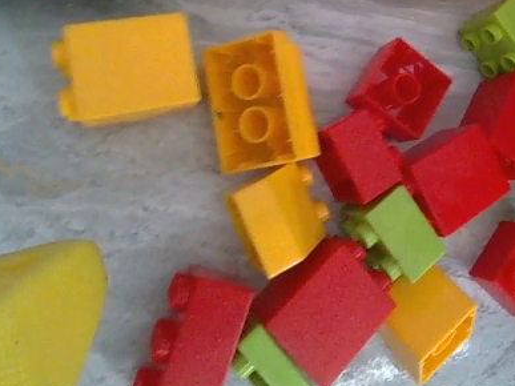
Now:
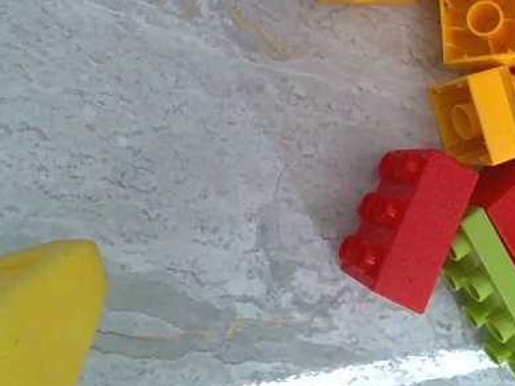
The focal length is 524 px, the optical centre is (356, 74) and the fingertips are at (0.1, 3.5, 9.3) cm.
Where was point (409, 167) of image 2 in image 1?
[180, 296]
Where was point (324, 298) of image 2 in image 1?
out of view
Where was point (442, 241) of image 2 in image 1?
[219, 368]
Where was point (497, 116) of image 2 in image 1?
[268, 228]
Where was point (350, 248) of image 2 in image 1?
[140, 382]
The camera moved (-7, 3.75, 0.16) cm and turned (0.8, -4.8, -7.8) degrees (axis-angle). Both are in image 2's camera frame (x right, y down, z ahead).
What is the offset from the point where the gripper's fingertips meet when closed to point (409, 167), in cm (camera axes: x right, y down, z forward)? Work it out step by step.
Same point in image 1: (180, 296)
Lens distortion: small
Without the rotation = (180, 296) rotated by (-0.8, 4.8, 7.8) degrees = (199, 276)
Shift in x = 199 − 409 = -210 px
Pixels from centre = 199 − 356 = -157 px
Depth = (focal length × move right − pixels from centre × move ahead) / shift = (524 × (-7) − (-157) × 0.16) / (-210) = (-3668 − (-25.12)) / (-210) = -3642.88 / (-210) = 17.3 cm
Right of the camera = (x − centre x) × depth / focal length = (409 − 356) × 17.3 / 524 = 1.7 cm
Down from the camera = (y − centre y) × depth / focal length = (167 − 74) × 17.3 / 524 = 3.1 cm
Offset = (right, down, depth) − fingertips = (1.7, 3.1, 17.3) − (0.1, 3.5, 9.3) = (1.6, -0.4, 8.0) cm
Would the fingertips close on that exact spot? no
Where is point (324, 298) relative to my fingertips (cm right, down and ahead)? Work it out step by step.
Same point in image 1: out of view, so can't triangulate
Depth ≈ 18.1 cm
Right of the camera = (x − centre x) × depth / focal length = (324 − 356) × 18.1 / 524 = -1.1 cm
Down from the camera = (y − centre y) × depth / focal length = (298 − 74) × 18.1 / 524 = 7.7 cm
Offset = (right, down, depth) − fingertips = (-1.1, 7.7, 18.1) − (0.1, 3.5, 9.3) = (-1.2, 4.2, 8.8) cm
Would the fingertips close on that exact spot? no
